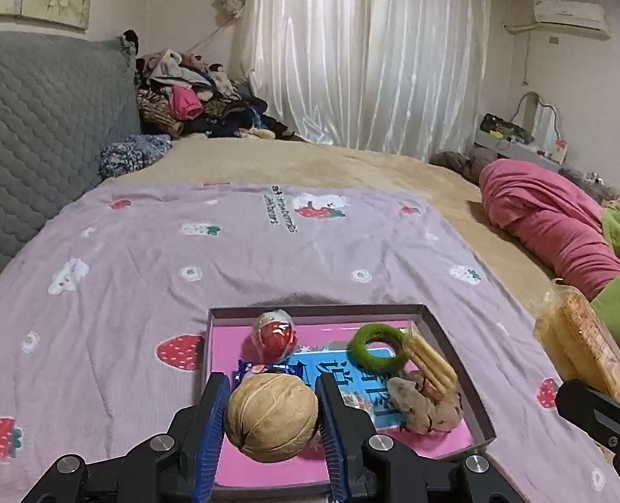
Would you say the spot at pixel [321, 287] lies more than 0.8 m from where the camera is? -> no
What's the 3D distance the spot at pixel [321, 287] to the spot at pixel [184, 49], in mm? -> 2443 mm
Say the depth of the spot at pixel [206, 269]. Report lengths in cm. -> 48.6 cm
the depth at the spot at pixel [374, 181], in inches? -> 43.2 in
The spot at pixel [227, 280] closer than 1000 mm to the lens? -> yes
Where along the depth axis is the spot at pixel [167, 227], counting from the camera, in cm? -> 59.3 cm
